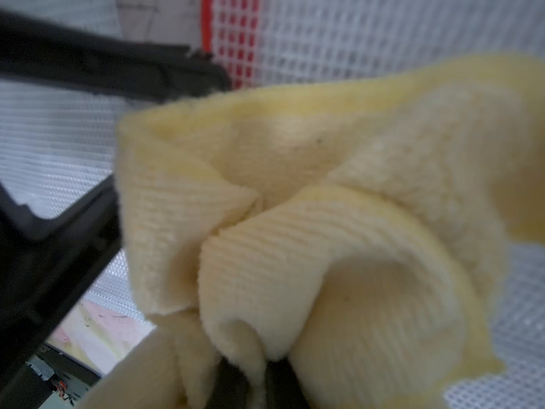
In this image, the depth of the point at (x=235, y=62) is roughly 0.065 meters.
The distance between the lens and the point at (x=215, y=378) is 0.070 meters.
The distance from the camera to the point at (x=72, y=221) is 0.060 meters.
The camera is separated from the point at (x=230, y=358) by 0.068 meters.
